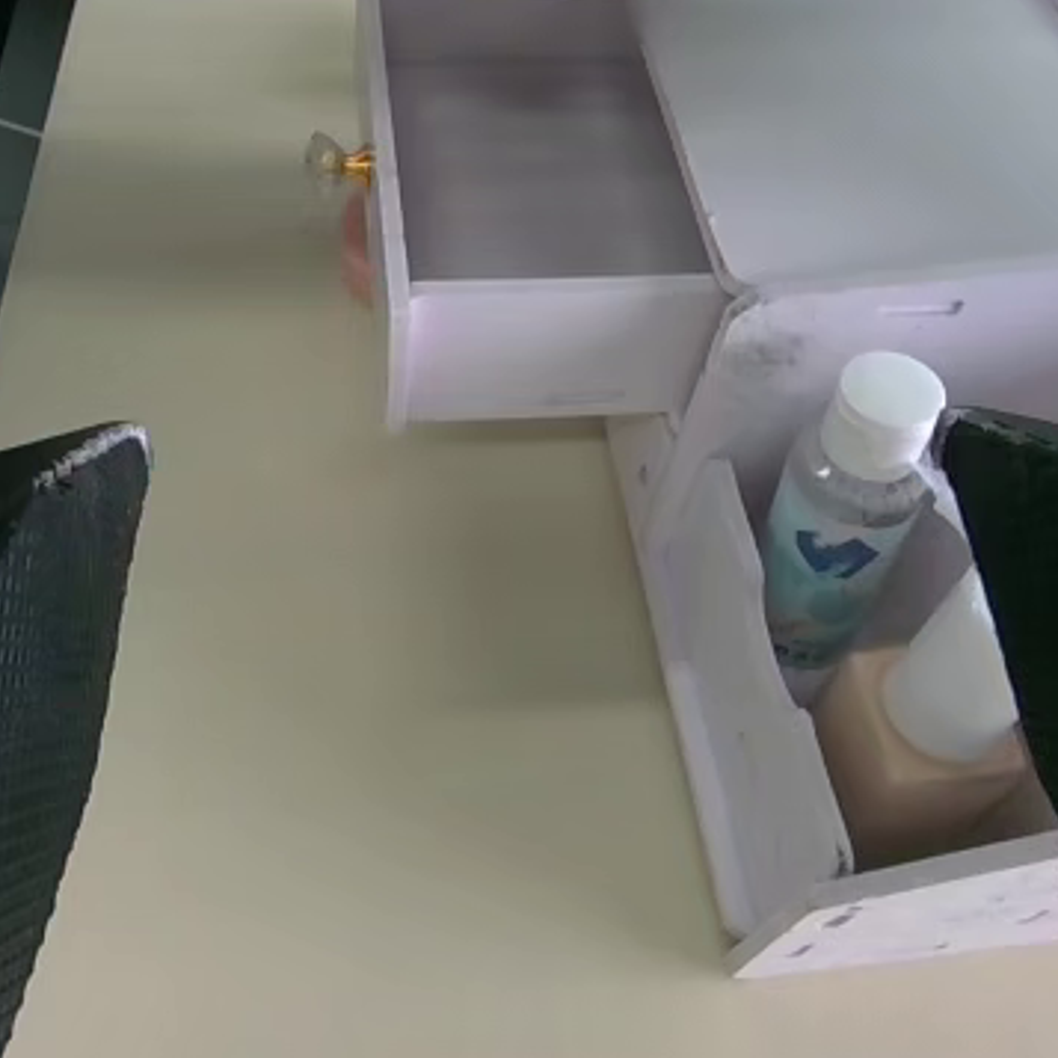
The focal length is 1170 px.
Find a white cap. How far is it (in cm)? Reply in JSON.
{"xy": [881, 422], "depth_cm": 24.7}
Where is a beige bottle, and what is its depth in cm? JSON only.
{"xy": [914, 718], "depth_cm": 24.1}
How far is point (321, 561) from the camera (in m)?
0.34
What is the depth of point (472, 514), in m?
0.35
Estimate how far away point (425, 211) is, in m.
0.33
